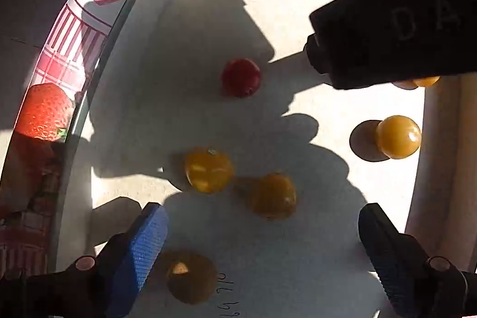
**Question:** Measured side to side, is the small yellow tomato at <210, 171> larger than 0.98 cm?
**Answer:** Yes

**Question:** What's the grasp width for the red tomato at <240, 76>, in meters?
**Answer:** 0.020 m

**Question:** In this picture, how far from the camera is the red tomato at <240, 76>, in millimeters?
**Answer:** 137 mm

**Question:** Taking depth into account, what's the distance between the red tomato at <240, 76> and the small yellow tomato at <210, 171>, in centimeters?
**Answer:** 4.8 cm

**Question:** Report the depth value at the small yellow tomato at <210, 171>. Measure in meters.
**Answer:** 0.126 m

